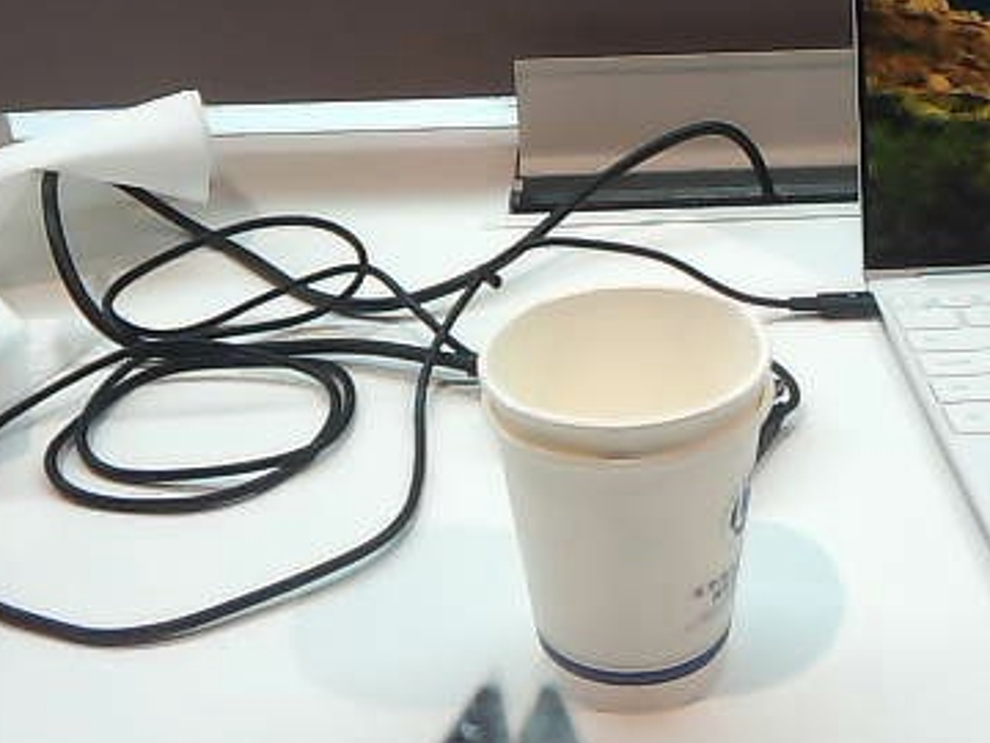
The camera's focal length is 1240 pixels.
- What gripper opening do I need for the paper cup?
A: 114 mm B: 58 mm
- B
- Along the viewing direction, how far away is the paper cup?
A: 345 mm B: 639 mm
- A
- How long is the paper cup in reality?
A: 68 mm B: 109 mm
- B
